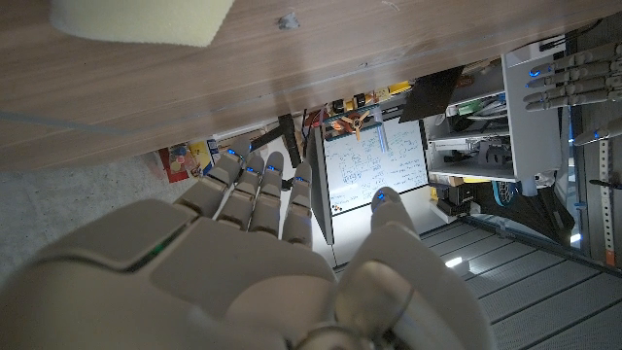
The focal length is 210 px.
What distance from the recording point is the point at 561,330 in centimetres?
137.1

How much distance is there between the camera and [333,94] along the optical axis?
0.56 metres

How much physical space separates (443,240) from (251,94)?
117.08 inches

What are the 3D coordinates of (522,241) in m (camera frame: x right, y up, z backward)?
(2.181, -0.574, -2.179)

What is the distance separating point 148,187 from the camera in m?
0.80

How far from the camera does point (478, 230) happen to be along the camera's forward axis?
2.58 metres

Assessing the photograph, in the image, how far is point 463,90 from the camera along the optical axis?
7.275 feet

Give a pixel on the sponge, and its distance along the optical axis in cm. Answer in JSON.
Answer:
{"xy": [141, 22], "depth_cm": 10.8}

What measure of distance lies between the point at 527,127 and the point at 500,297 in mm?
1224

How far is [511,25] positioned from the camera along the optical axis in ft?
1.36

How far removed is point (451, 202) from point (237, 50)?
2.90m

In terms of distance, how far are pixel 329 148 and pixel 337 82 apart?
5.821 ft

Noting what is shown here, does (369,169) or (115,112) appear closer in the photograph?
(115,112)

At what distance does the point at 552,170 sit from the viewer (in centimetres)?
174.0

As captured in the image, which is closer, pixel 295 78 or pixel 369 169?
pixel 295 78

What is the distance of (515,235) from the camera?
7.370ft

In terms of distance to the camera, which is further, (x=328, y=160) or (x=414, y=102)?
(x=328, y=160)

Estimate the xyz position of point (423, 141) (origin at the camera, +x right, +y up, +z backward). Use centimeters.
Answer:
(123.5, 38.0, -228.3)
